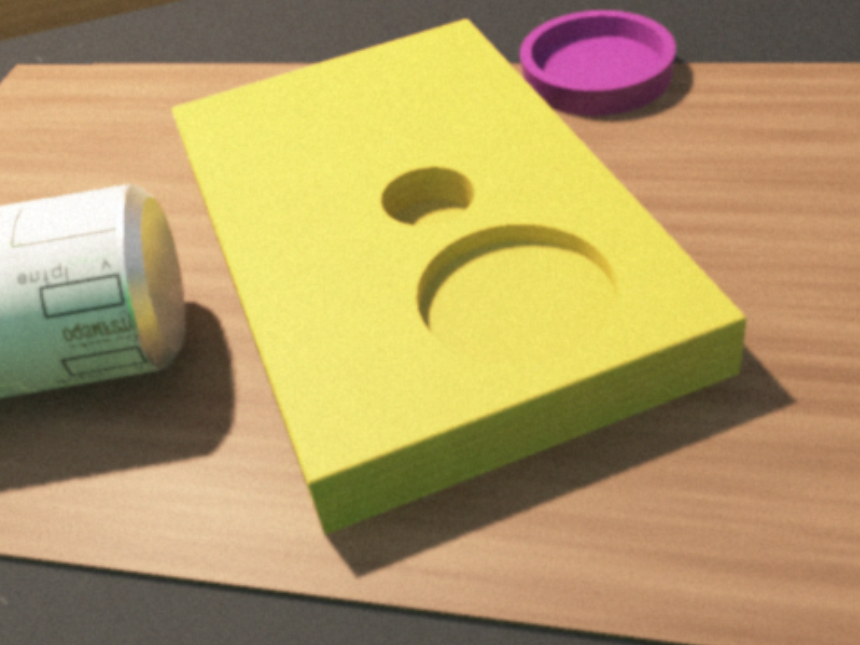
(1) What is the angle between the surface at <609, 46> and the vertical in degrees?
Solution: 89°
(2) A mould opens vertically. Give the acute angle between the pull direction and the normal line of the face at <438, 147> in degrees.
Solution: 0°
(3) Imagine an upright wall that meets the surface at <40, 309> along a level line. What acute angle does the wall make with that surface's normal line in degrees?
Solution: 58°
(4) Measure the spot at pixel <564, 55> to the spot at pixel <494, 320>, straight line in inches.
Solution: 6 inches
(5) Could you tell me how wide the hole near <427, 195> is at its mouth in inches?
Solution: 1 inch
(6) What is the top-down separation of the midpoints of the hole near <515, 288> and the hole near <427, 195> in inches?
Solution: 2 inches
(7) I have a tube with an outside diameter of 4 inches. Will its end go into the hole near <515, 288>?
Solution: no
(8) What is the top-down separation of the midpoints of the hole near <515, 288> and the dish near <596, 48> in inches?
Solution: 6 inches
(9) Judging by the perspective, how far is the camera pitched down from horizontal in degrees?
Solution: 45°
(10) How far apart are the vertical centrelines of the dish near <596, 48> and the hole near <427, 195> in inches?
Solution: 4 inches
